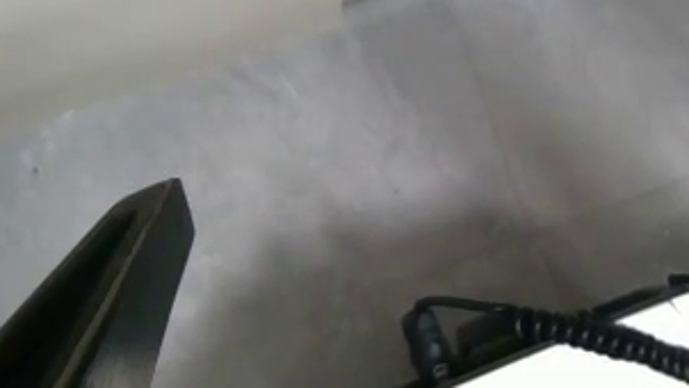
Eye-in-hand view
Query: From the point at (x=491, y=46), how far is the point at (x=491, y=149)? Use inches.
Result: Going straight from the point at (x=491, y=46) to the point at (x=491, y=149) covers 3.9 inches.
Query: What depth would a depth sensor at the camera report for the point at (x=491, y=46)? Use inches.
Result: The camera is separated from the point at (x=491, y=46) by 28.0 inches.
Query: Please compare the point at (x=379, y=199) and the point at (x=592, y=373) and say which is nearer to the camera.
Result: Of the two, the point at (x=379, y=199) and the point at (x=592, y=373), the one nearest the camera is the point at (x=592, y=373).
